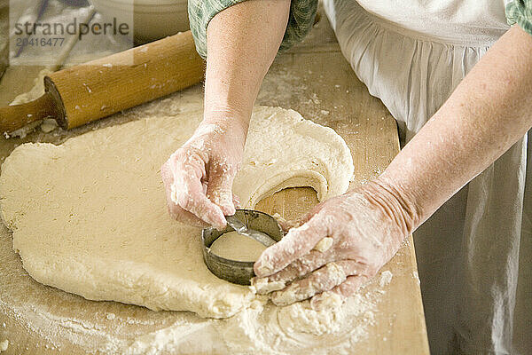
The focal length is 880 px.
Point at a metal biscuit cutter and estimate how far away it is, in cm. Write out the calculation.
Pixel: (243, 227)
Edges: (211, 272), (269, 215)
Size in pixels = √((269 - 211)² + (272 - 215)²) = 81 px
Physical size ≈ 7.2 cm
Depth = focal length × physical size / size in pixels = 880 × 7.2 / 81 = 78.2 cm
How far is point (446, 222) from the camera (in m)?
1.01
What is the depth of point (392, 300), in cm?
75.1
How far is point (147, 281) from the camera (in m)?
0.77
